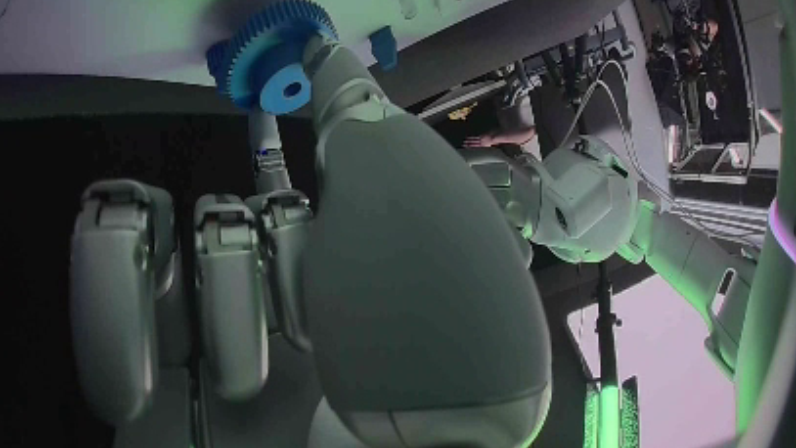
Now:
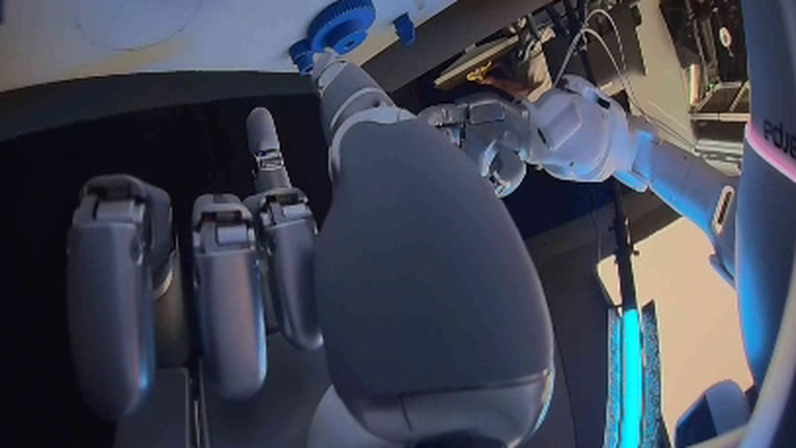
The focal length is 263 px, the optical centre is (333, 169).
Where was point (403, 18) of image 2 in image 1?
[384, 33]
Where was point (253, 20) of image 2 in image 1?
[124, 0]
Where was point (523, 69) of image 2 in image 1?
[509, 115]
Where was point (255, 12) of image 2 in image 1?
out of view
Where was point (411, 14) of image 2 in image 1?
[395, 28]
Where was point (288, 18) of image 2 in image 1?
[188, 2]
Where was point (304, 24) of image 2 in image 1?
[221, 16]
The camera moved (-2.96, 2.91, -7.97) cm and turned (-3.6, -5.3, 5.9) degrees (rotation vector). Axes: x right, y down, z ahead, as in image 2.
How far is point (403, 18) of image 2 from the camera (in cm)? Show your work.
Match in image 1: (384, 33)
Lens distortion: too large to triangulate
Depth ≈ 26.6 cm
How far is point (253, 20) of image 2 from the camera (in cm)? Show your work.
Match in image 1: (124, 0)
Lens distortion: too large to triangulate
Depth ≈ 16.4 cm
